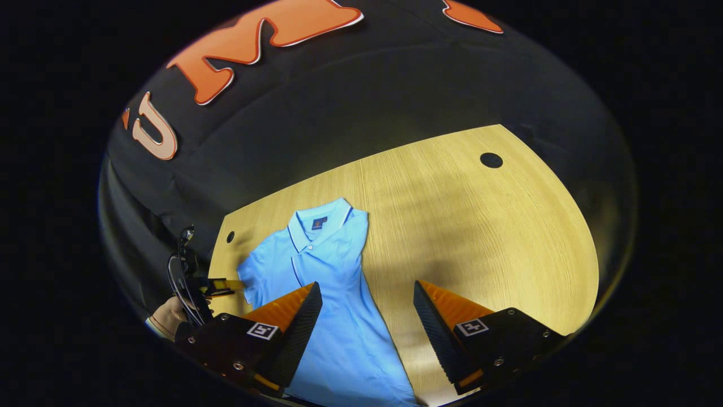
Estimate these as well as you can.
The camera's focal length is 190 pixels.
> Between the point at (273, 293) and the table at (479, 226), which is further from where the shot was taken? Reply in plain English.
The point at (273, 293), I'd say.
> How do the point at (304, 295) and the point at (377, 156) compare, which is closer to the camera? Reply in plain English.
The point at (304, 295) is in front.
> What's the depth of the point at (373, 281) in this frame? Answer in mm. A rough figure will do. Reply in plain English.
279 mm.
> Calculate the distance from the table at (479, 226) to the point at (273, 293). Answer in mm. A rough figure will do. Reply in plain English.
Roughly 442 mm.
> Which one is closer up, the point at (349, 91) or the point at (294, 186)? Reply in plain English.
The point at (349, 91) is in front.
